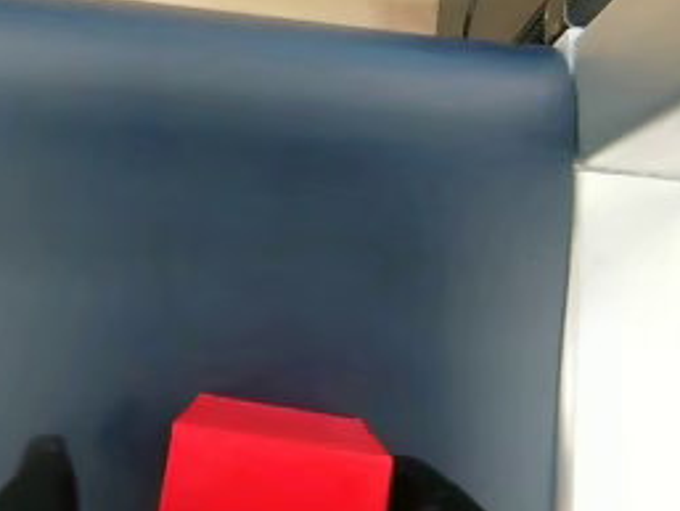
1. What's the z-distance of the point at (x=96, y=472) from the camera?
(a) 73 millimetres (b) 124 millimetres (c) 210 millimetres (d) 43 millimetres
b
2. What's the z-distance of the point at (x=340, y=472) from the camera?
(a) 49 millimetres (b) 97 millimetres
b
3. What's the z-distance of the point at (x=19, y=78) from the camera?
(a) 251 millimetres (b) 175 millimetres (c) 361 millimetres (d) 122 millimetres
d
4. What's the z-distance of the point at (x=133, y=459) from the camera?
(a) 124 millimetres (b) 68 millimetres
a
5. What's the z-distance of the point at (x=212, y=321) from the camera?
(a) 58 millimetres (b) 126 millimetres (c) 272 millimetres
b
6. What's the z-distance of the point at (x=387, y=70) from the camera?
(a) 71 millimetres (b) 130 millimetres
b
